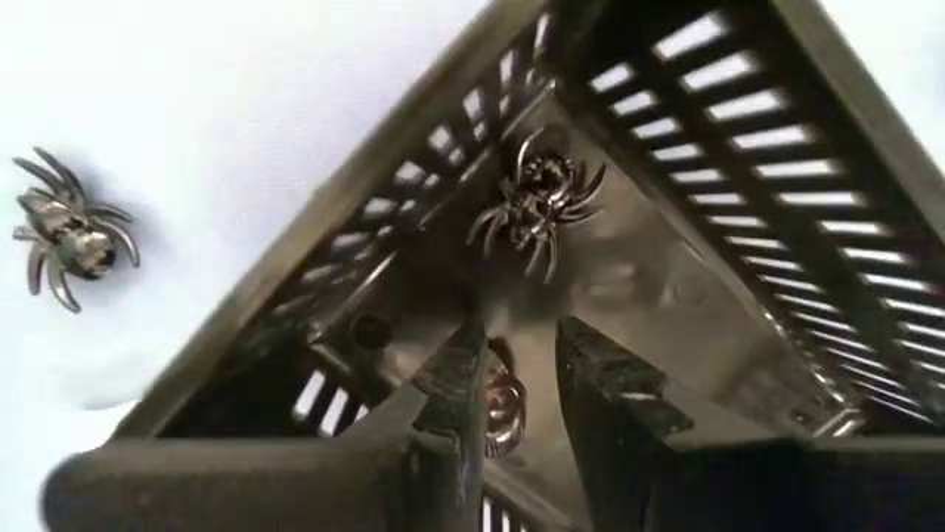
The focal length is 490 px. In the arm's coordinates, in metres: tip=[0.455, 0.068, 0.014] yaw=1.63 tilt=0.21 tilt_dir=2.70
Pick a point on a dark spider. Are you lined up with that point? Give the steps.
Dark spider: at (535, 200)
Spot straight below the gripper: (509, 337)
Error right in the image ≈ 0.004 m
Error up in the image ≈ 0.033 m
Image right, in the arm's axes = (cos(yaw), sin(yaw)) = (cos(1.63), sin(1.63)) = (-0.059, 0.998)
Image up, in the arm's axes = (-sin(yaw), cos(yaw)) = (-0.998, -0.059)
Move = error right × image right + error up × image up = 0.004 × (-0.059, 0.998) + 0.033 × (-0.998, -0.059) = (-0.033, 0.002) m
New position = tip + move = (0.455, 0.068) + (-0.033, 0.002) = (0.422, 0.070) m
Distance to move = √((-0.033)² + 0.002²) = 0.033 m
Lined up (within 0.02 m)? 0.033 ≥ 0.02, so no
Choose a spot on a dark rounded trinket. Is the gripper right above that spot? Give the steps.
Dark rounded trinket: at (505, 421)
Spot straight below the gripper: (509, 337)
Error right in the image ≈ -0.001 m
Error up in the image ≈ -0.022 m
Image right, in the arm's axes = (cos(yaw), sin(yaw)) = (cos(1.63), sin(1.63)) = (-0.059, 0.998)
Image up, in the arm's axes = (-sin(yaw), cos(yaw)) = (-0.998, -0.059)
Move = error right × image right + error up × image up = -0.001 × (-0.059, 0.998) + (-0.022) × (-0.998, -0.059) = (0.022, 0.000) m
New position = tip + move = (0.455, 0.068) + (0.022, 0.000) = (0.477, 0.068) m
Distance to move = √(0.022² + 0.000²) = 0.022 m
Lined up (within 0.02 m)? 0.022 ≥ 0.02, so no
